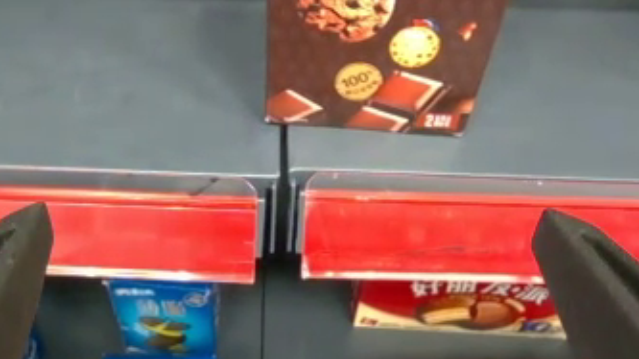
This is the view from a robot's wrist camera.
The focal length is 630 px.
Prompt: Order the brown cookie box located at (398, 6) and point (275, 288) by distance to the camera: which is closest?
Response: In the depth comparison of the brown cookie box located at (398, 6) and point (275, 288), the closer one is the brown cookie box located at (398, 6).

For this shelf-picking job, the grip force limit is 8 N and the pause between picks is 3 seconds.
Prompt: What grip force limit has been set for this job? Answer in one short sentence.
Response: The grip force limit is 8 N.

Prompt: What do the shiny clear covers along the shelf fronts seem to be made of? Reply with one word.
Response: Plastic

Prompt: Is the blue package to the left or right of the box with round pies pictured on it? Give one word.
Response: Left

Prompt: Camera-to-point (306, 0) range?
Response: The distance between the lens and point (306, 0) is 261 mm.

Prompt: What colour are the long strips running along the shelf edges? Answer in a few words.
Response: They are bright red.

